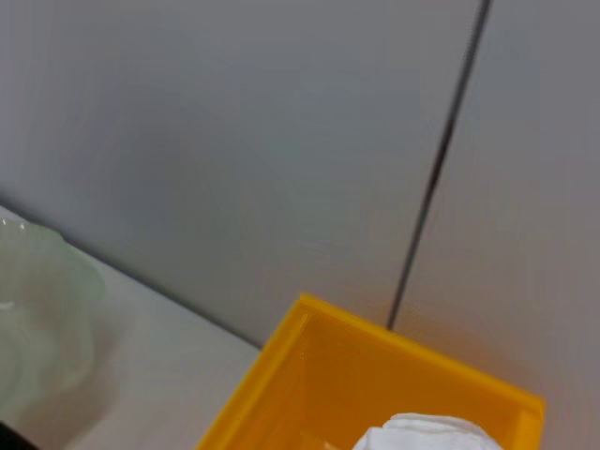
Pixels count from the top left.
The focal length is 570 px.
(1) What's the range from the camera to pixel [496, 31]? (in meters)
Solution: 0.242 meters.
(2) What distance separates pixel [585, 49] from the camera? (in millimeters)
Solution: 229 millimeters.
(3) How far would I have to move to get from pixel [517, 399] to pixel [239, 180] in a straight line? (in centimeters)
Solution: 20.7 centimeters.
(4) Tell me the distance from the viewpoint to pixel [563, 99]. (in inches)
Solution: 9.5 inches.
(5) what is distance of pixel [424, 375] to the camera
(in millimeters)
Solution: 314 millimeters.
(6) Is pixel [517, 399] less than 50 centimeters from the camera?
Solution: Yep.
